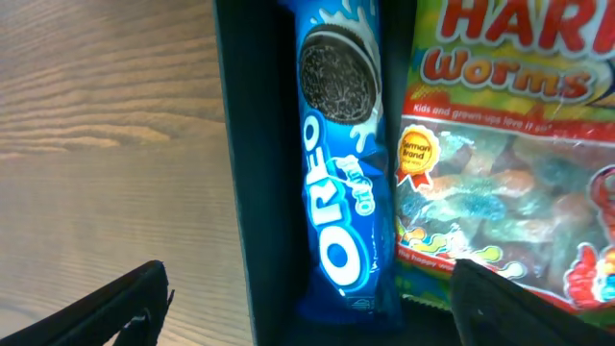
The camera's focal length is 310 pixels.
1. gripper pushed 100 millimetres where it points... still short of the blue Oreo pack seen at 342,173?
no
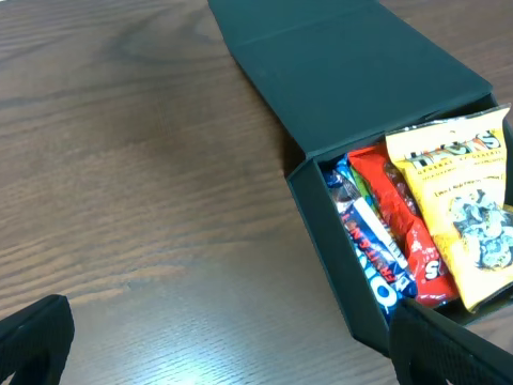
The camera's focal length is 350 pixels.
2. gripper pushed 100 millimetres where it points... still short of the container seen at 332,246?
yes
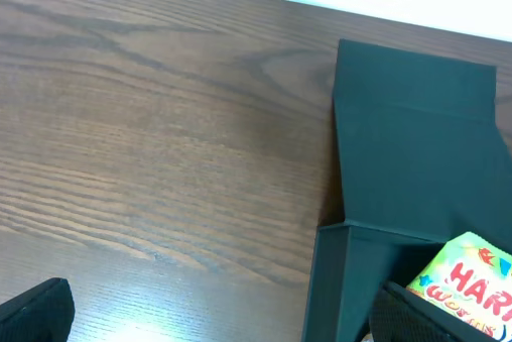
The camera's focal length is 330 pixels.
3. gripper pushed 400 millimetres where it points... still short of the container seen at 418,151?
no
